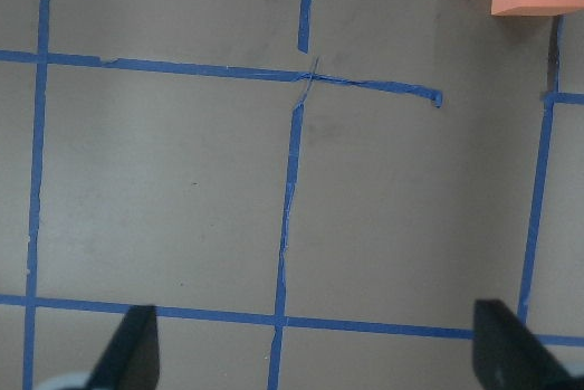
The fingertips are 13.3 in off the work surface.
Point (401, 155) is 0.0 in above the work surface.
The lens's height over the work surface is 19.4 in.
